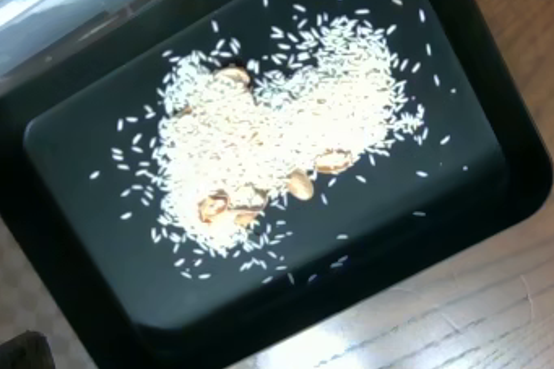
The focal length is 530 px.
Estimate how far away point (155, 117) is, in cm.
30.7
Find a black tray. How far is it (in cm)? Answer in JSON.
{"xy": [166, 327], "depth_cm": 33.3}
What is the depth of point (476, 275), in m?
0.320
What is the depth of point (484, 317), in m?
0.325
